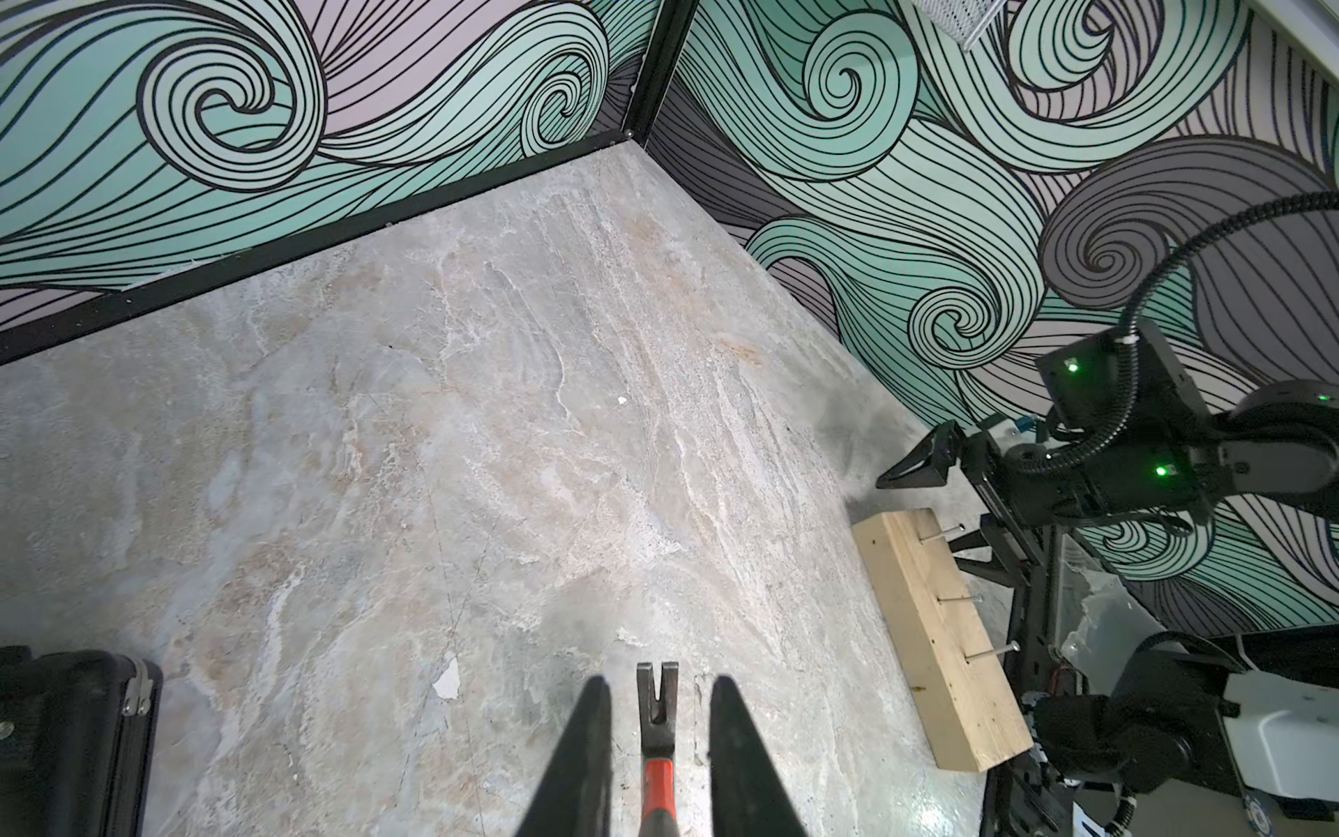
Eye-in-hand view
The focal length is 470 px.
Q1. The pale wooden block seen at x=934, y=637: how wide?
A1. 8.9 centimeters

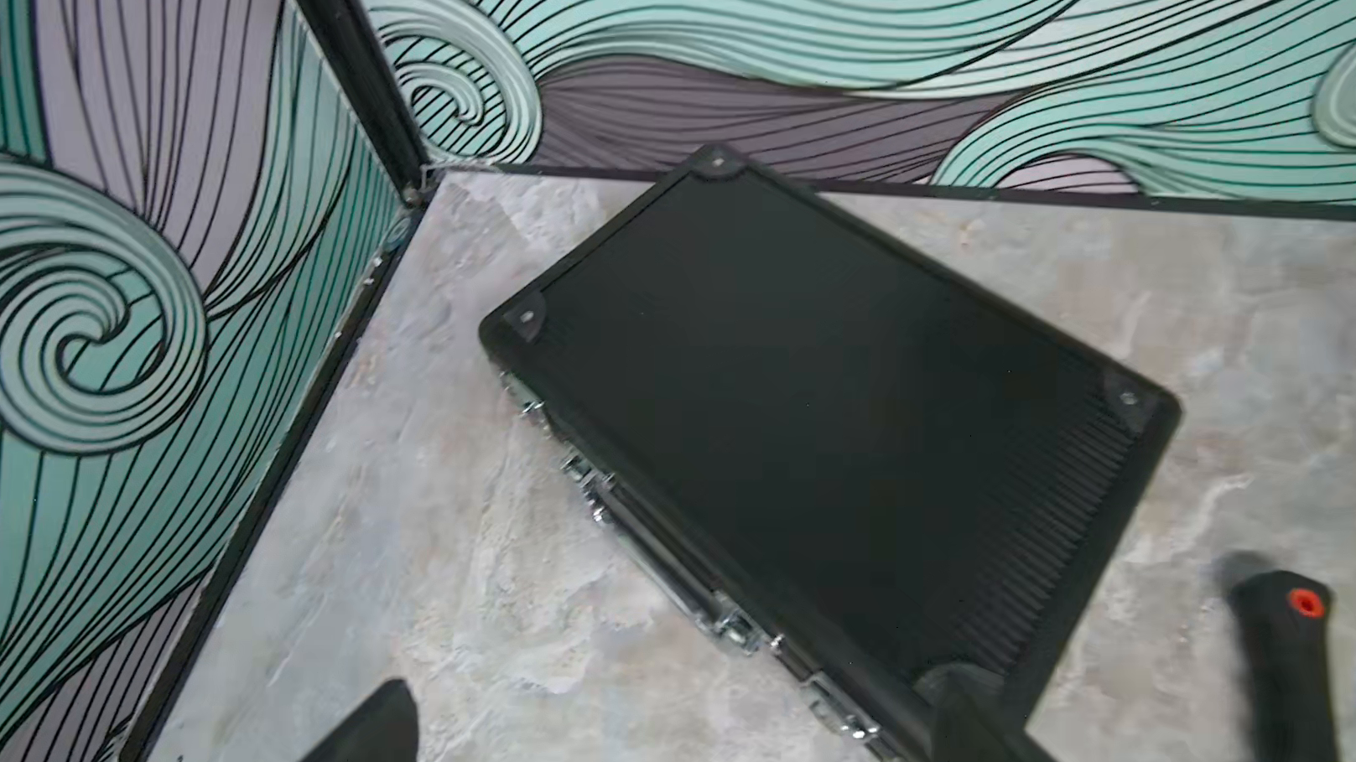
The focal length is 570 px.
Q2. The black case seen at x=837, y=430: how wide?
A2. 29.9 centimeters

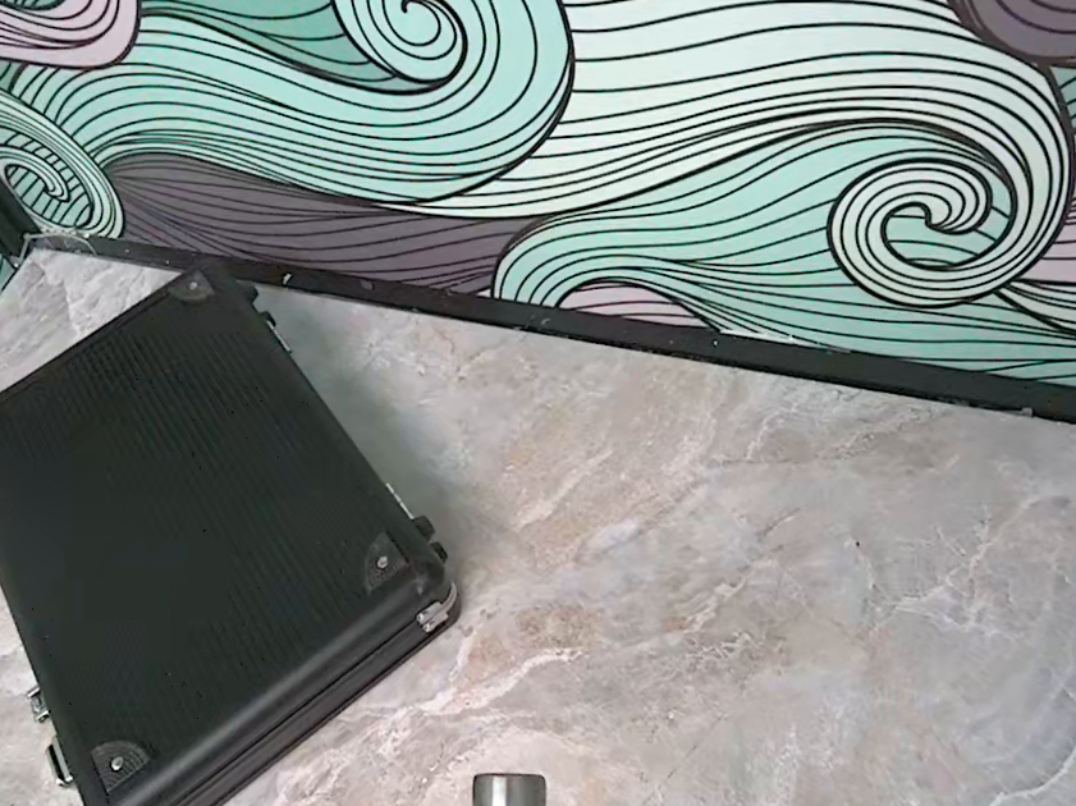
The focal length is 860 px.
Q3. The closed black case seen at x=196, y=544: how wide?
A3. 20.7 centimeters

